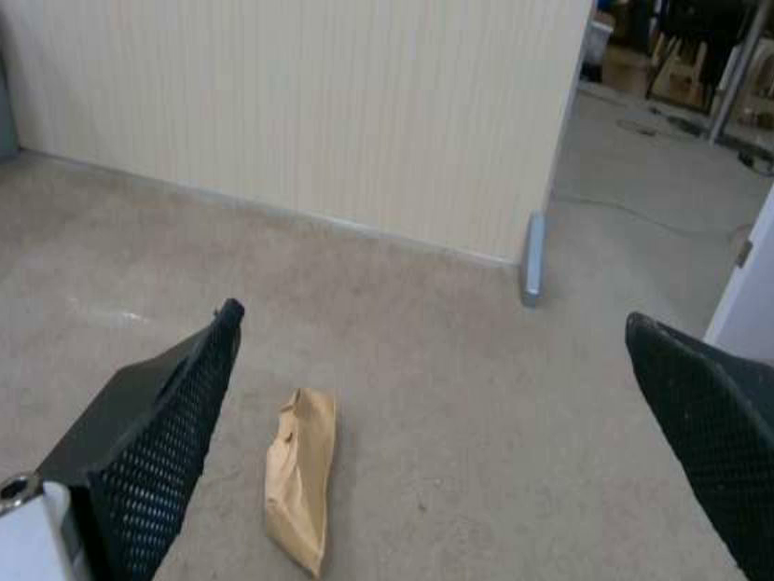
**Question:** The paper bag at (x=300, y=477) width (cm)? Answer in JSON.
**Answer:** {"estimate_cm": 7.7}

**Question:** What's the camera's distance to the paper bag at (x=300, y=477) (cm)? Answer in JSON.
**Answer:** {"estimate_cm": 52.2}

